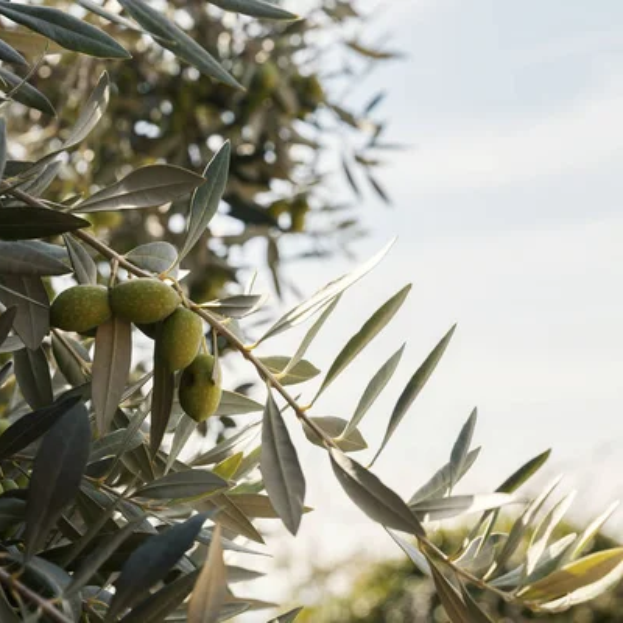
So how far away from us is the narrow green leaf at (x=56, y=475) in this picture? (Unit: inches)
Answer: 18 inches.
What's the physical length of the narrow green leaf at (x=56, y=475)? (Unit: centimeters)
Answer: 5 centimeters.
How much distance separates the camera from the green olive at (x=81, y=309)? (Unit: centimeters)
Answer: 49 centimeters.
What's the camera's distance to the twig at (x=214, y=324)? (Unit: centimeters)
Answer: 51 centimeters.
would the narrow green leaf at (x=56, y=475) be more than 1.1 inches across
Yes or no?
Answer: No.
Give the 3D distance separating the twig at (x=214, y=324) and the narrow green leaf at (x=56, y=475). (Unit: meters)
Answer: 0.08 meters.
